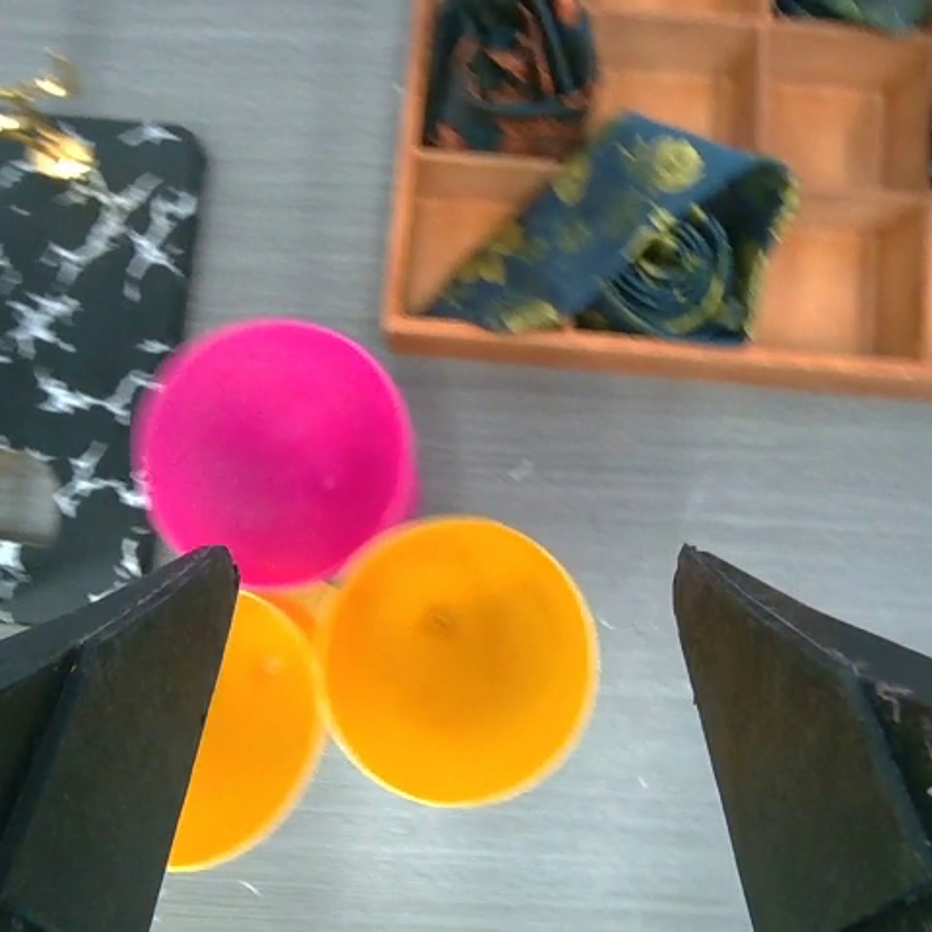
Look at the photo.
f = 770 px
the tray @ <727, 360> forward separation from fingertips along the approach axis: 18.7 centimeters
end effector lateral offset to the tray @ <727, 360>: right: 12.6 centimeters
